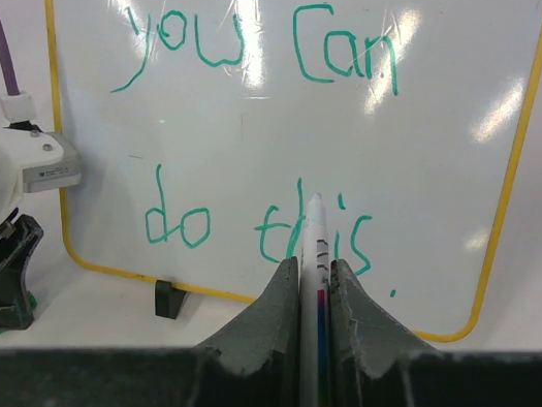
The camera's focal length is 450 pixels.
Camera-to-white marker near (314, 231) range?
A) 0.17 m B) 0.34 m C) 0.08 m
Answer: A
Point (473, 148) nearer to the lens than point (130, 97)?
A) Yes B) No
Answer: A
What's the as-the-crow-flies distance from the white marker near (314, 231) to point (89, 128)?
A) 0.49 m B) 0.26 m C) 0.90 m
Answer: B
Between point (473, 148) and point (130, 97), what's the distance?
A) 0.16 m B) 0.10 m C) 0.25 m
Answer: C
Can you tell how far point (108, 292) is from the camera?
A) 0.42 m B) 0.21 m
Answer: A
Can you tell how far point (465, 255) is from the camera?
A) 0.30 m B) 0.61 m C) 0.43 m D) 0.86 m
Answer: A
